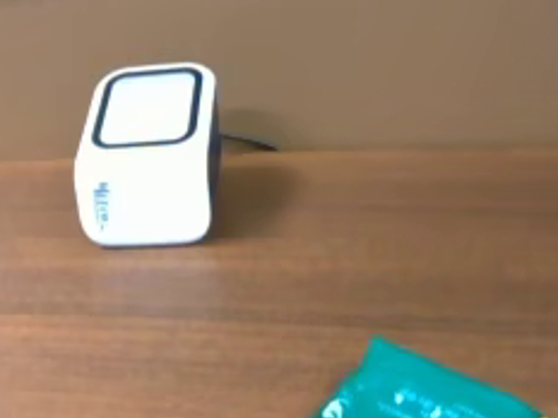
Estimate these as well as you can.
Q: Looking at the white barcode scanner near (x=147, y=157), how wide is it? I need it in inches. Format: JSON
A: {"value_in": 3.7}
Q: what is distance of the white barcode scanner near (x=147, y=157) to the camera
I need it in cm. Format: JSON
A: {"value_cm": 50.2}
